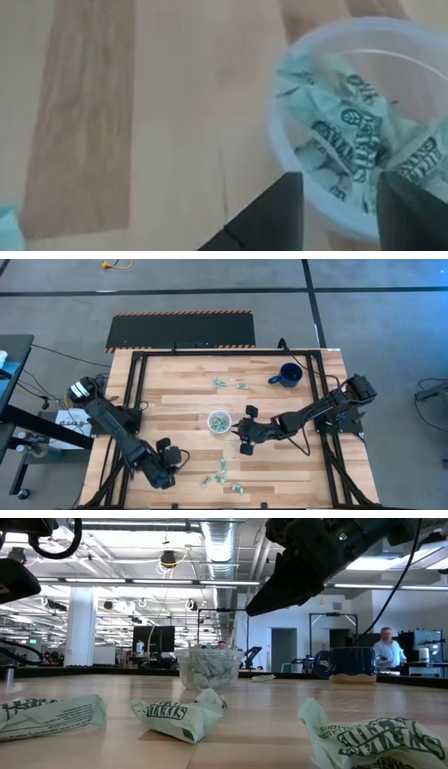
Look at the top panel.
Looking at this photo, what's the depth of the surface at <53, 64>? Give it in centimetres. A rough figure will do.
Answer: It's about 27 centimetres away.
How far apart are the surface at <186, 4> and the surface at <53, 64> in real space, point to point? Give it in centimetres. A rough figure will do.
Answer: About 8 centimetres apart.
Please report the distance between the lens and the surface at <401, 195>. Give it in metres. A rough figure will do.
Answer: I'd say 0.09 metres.
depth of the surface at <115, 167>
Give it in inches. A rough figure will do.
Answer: Its depth is about 9 inches.
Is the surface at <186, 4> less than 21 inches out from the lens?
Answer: Yep
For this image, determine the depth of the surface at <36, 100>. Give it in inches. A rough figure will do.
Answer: Depth: 10 inches.
